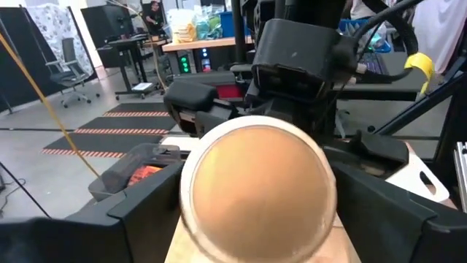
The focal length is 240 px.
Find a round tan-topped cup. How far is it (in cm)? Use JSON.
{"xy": [258, 181], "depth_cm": 8.9}
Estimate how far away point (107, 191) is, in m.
0.544
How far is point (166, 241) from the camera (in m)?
0.085
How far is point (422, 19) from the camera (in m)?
3.262
